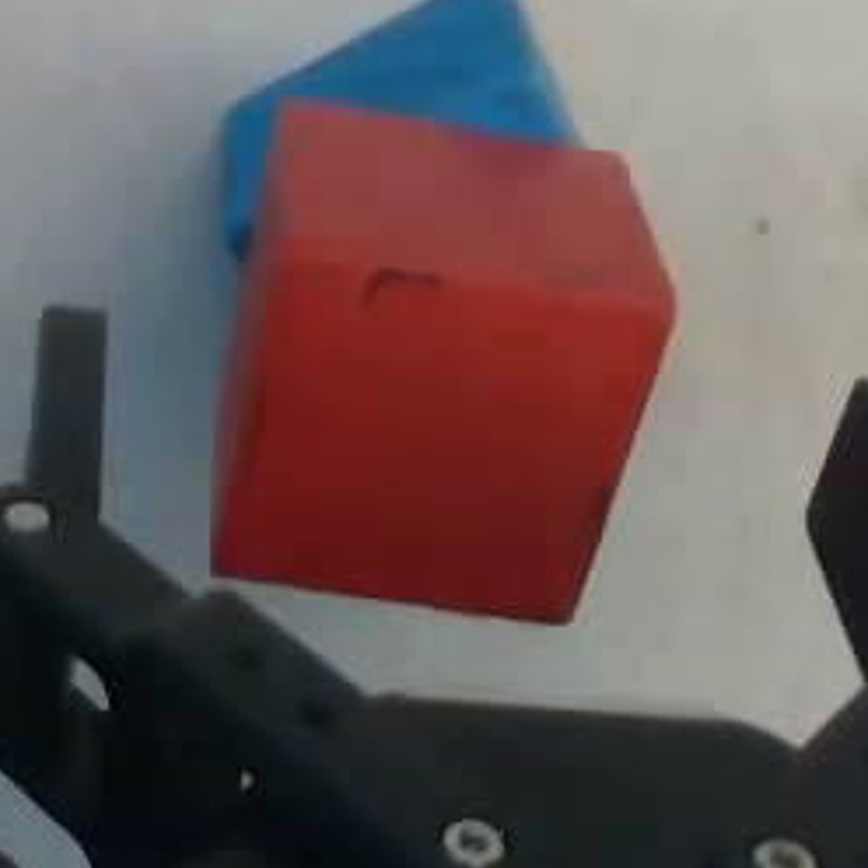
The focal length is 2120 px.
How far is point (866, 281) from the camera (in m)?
0.362
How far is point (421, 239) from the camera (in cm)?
25.2
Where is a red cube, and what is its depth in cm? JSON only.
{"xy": [428, 355], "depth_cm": 25.1}
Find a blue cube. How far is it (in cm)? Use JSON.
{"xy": [404, 92], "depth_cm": 31.1}
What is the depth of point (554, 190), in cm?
27.1
